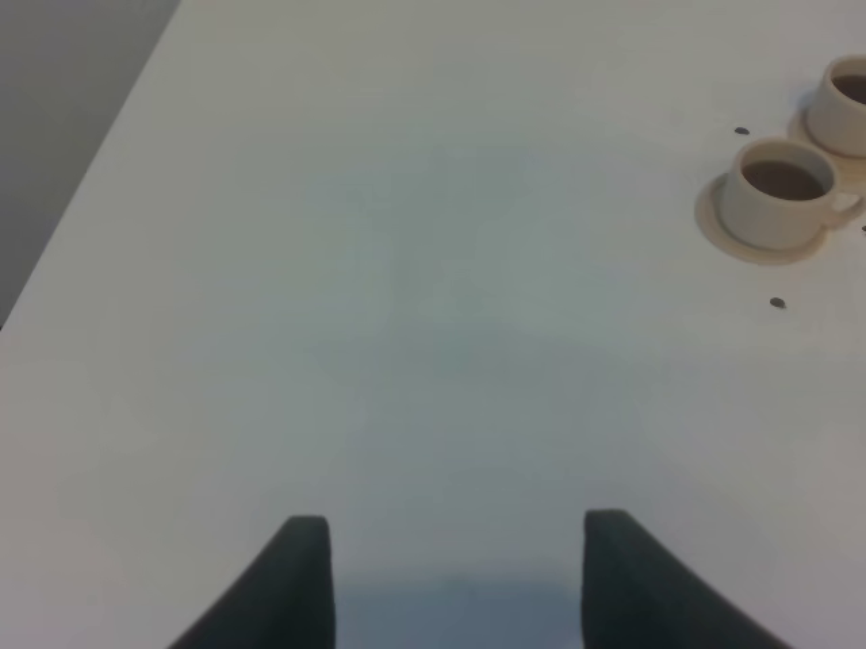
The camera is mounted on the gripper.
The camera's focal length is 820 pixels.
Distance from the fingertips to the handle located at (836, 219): 33.2 centimeters.
